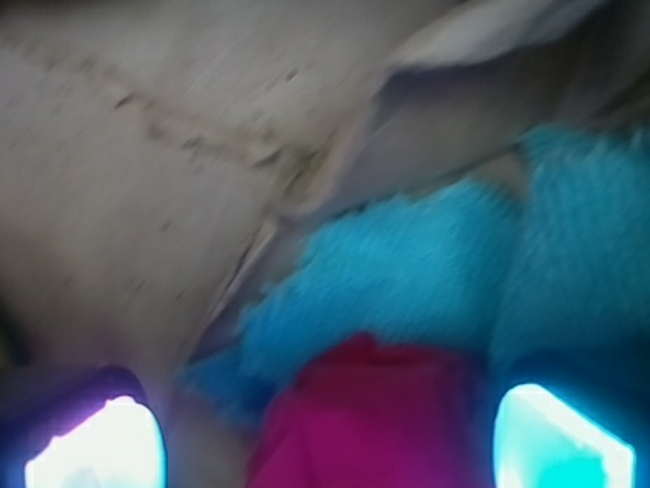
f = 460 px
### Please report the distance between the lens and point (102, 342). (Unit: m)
0.098 meters.

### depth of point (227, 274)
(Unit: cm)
10.1 centimeters.

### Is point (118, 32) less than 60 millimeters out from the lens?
No.

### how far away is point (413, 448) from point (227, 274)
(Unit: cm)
5.2 centimeters.

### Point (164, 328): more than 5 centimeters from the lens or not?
Yes.

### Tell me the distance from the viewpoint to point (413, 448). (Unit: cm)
7.3 centimeters.

